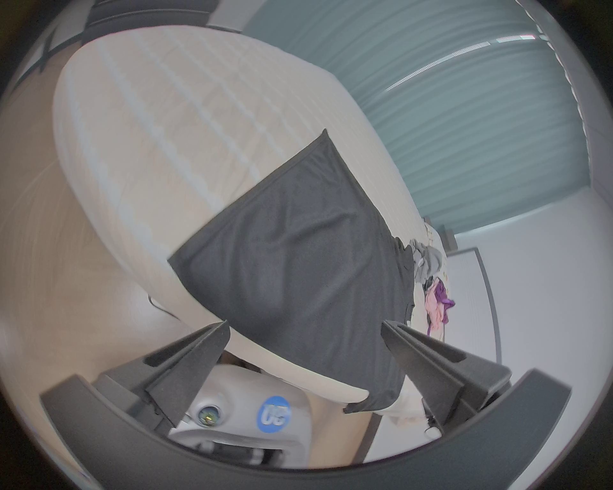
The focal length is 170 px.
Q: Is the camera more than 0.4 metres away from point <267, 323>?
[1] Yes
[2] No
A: 2
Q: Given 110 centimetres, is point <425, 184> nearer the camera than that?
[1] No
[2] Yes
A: 1
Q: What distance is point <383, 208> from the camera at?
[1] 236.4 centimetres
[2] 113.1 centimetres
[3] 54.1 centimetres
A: 3
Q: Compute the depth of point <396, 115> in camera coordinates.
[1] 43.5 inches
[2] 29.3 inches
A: 1
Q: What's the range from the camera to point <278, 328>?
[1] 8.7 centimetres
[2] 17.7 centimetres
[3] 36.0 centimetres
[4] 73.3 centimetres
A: 2
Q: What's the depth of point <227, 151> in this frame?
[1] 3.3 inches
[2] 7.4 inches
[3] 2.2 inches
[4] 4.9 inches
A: 2
